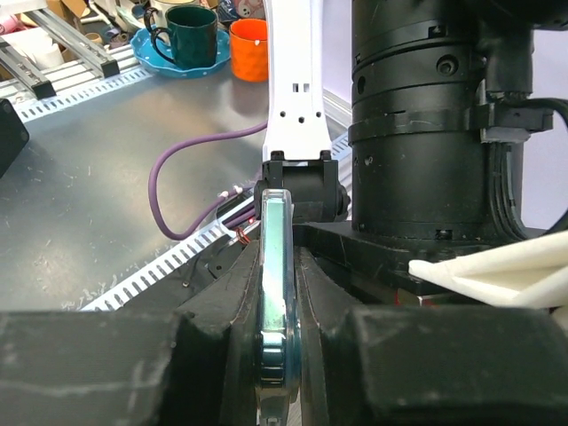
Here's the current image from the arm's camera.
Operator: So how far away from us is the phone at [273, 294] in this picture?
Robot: 11.0 centimetres
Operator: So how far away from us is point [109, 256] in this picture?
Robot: 41.0 centimetres
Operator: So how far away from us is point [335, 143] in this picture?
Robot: 58.0 centimetres
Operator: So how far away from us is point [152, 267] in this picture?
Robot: 40.9 centimetres
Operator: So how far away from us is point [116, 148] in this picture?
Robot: 52.1 centimetres
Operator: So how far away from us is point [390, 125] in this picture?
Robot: 10.6 centimetres
